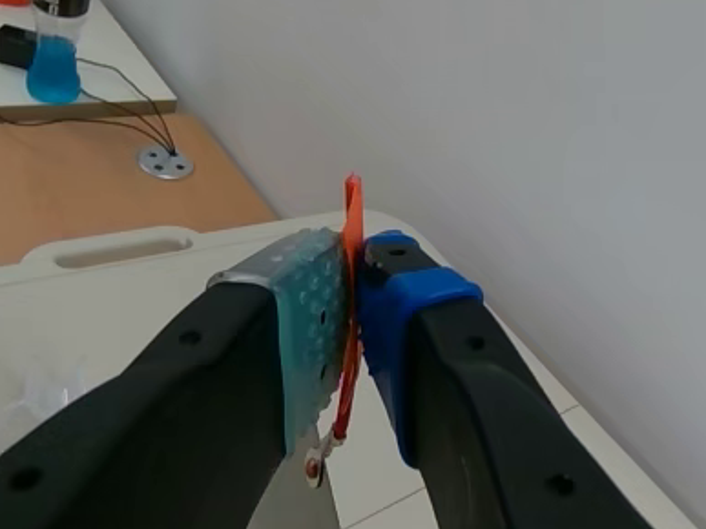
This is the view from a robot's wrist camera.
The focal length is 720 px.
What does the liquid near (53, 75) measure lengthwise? 9.1 cm.
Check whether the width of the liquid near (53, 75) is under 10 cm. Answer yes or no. yes
